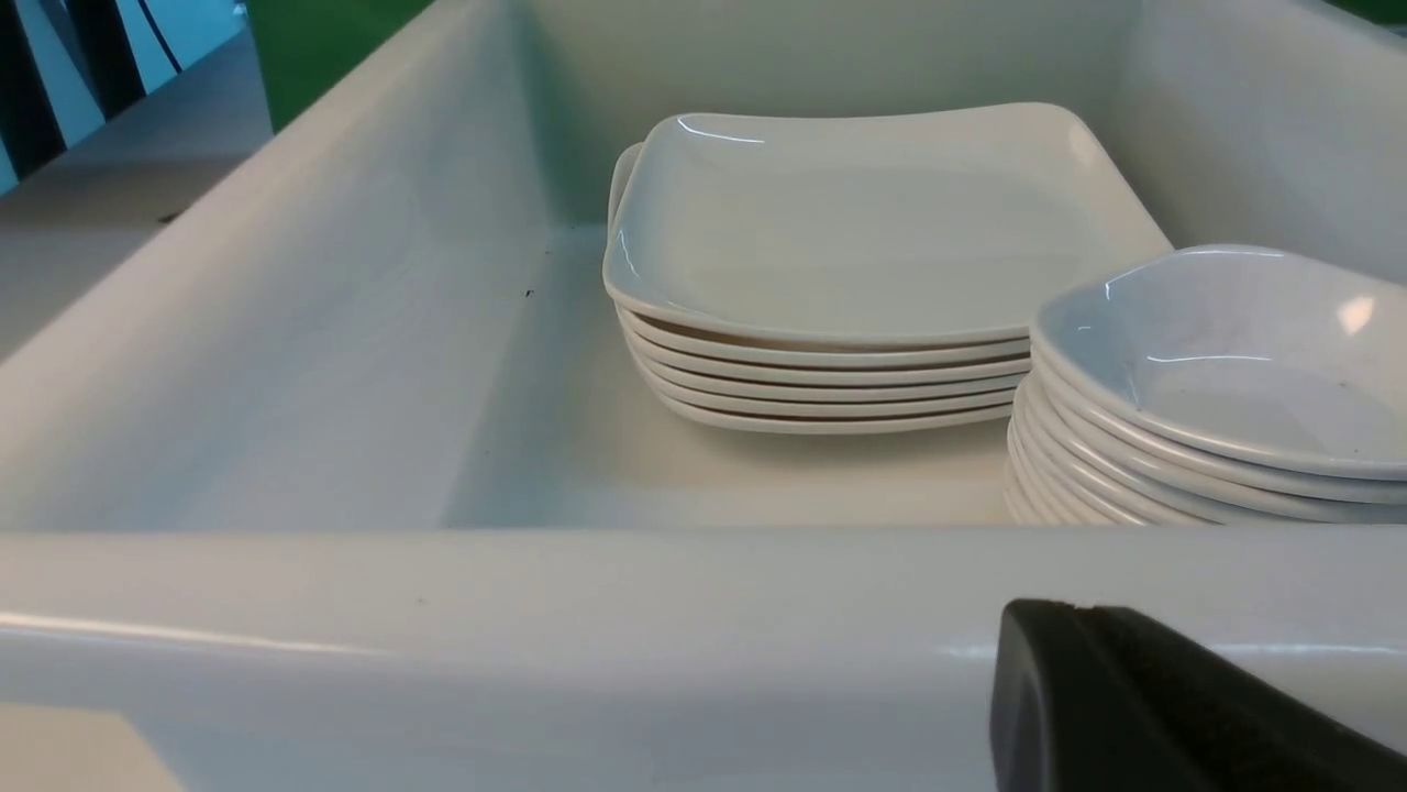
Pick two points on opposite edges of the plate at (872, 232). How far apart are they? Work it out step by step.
Actual span ≈ 23.9 cm
Edges: (610, 237), (1151, 219)
Apparent span = √((1151 - 610)² + (237 - 219)²) = 541 px
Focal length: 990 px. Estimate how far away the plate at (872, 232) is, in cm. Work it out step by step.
Distance from the camera = focal length · actual span / apparent span = 990 · 23.9 / 541 = 43.7 cm
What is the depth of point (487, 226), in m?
0.486
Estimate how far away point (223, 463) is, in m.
0.256
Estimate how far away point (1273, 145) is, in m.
0.426
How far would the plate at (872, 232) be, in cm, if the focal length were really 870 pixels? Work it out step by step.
Distance from the camera = focal length · actual span / apparent span = 870 · 23.9 / 541 = 38.4 cm
